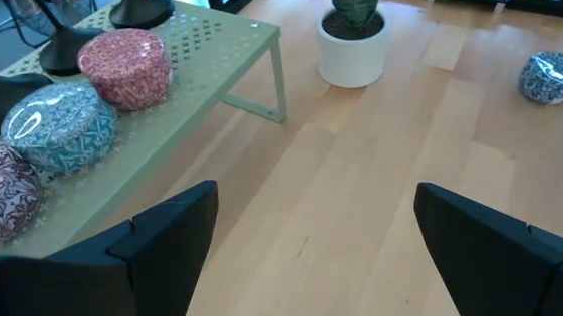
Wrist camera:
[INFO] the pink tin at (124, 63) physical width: 5.8 centimeters.
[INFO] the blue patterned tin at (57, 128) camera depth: 20.2 centimeters.
